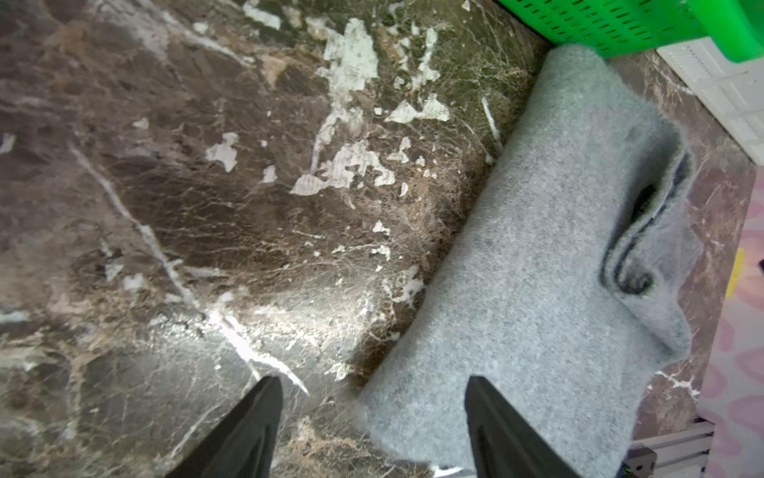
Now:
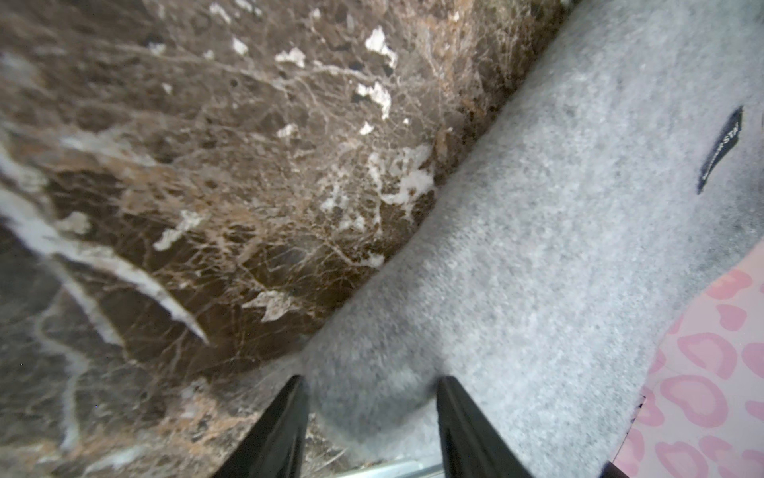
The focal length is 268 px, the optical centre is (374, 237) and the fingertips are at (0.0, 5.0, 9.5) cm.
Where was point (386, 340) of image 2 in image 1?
[401, 386]
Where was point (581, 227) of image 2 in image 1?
[515, 303]
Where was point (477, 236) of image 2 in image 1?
[443, 322]
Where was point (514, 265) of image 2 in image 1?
[470, 334]
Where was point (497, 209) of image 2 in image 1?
[453, 305]
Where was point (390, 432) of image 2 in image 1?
[411, 440]
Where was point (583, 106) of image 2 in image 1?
[498, 237]
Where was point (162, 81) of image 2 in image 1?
[288, 277]
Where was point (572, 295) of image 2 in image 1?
[525, 344]
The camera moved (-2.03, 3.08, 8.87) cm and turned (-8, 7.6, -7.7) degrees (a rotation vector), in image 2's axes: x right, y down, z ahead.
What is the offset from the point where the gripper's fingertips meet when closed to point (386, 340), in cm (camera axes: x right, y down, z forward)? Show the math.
In image 1: (401, 386)
Lens distortion: small
Corrected for the turn = (401, 386) rotated by (8, -7.6, 7.7) degrees = (348, 340)
Parallax in x = 348 - 386 = -38 px
Pixels from centre = 348 - 374 = -26 px
Depth = (focal length × move right - pixels from centre × move ahead) / parallax = (268 × (-2.03) - (-26) × 8.87) / (-38) = (-544.04 - (-230.62)) / (-38) = -313.42 / (-38) = 8.2 cm
Right of the camera ≈ 0.4 cm
Down from the camera ≈ 3.0 cm
Offset = (right, down, depth) - fingertips = (0.4, 3.0, 8.2) - (0.0, 5.0, 9.5) = (0.4, -2.0, -1.3) cm
Between the fingers? no
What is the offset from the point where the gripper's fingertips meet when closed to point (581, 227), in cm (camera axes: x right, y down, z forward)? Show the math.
In image 1: (515, 303)
Lens distortion: small
Corrected for the turn = (515, 303) rotated by (8, -7.6, 7.7) degrees = (463, 276)
Parallax in x = 463 - 581 = -118 px
Pixels from centre = 463 - 374 = 89 px
Depth = (focal length × move right - pixels from centre × move ahead) / parallax = (268 × (-2.03) - 89 × 8.87) / (-118) = (-544.04 - 789.43) / (-118) = -1333.47 / (-118) = 11.3 cm
Right of the camera = (x - centre x) × depth / focal length = (581 - 374) × 11.3 / 268 = 8.7 cm
Down from the camera = (y - centre y) × depth / focal length = (227 - 237) × 11.3 / 268 = -0.4 cm
Offset = (right, down, depth) - fingertips = (8.7, -0.4, 11.3) - (0.0, 5.0, 9.5) = (8.7, -5.4, 1.8) cm
Between the fingers? no
